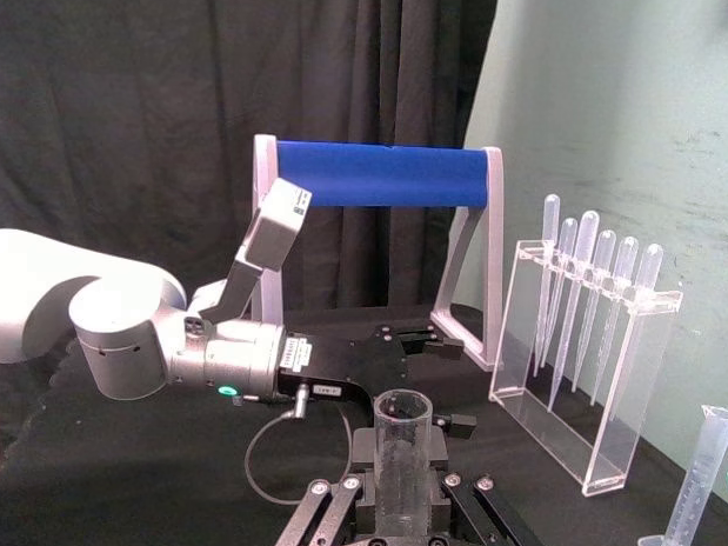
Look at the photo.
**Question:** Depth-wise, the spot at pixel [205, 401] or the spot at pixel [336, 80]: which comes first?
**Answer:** The spot at pixel [205, 401], I think.

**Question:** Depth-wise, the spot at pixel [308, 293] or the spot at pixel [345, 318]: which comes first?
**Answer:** The spot at pixel [345, 318], I think.

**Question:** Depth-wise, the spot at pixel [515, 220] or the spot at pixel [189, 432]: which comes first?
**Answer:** The spot at pixel [189, 432], I think.

